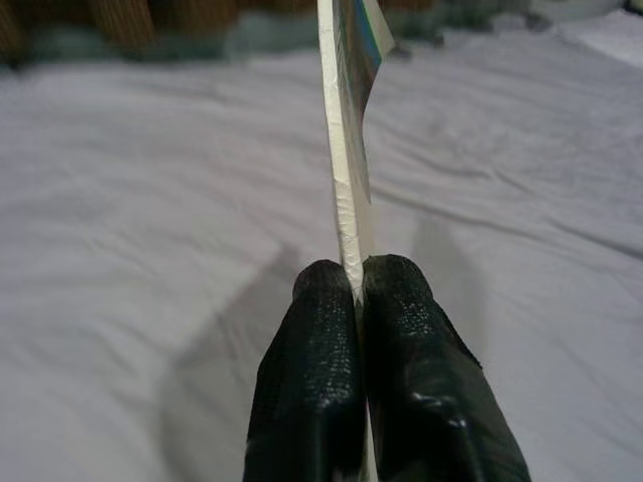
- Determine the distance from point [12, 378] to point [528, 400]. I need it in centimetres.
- That's roughly 38.5 centimetres.
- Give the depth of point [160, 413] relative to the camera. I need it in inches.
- Point [160, 413] sits about 11.2 inches away.
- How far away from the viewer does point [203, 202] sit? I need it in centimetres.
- Depth: 46.0 centimetres.
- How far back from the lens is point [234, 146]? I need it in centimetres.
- About 55.1 centimetres from the camera.
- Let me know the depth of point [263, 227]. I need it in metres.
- That's 0.436 metres.
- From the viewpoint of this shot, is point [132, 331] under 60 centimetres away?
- Yes
